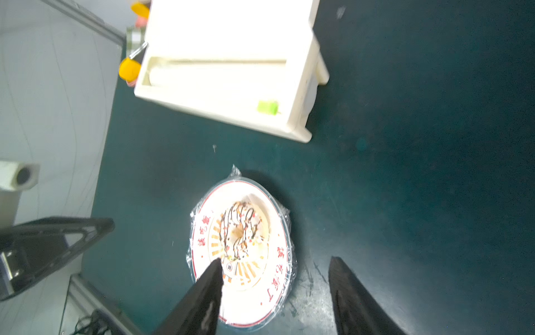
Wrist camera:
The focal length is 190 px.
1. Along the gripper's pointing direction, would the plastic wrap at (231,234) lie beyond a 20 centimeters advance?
No
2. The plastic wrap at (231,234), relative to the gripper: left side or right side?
Left
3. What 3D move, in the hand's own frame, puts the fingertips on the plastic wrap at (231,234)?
Left 5.5 centimeters; down 9.9 centimeters; forward 12.3 centimeters
